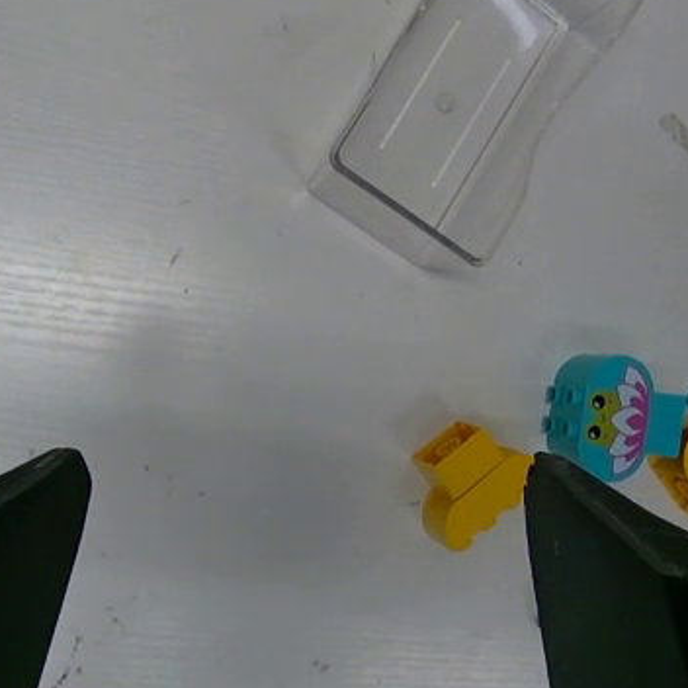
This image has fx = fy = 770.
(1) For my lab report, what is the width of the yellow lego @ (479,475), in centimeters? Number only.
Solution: 5.3
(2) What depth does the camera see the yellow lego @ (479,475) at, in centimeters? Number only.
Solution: 36.3
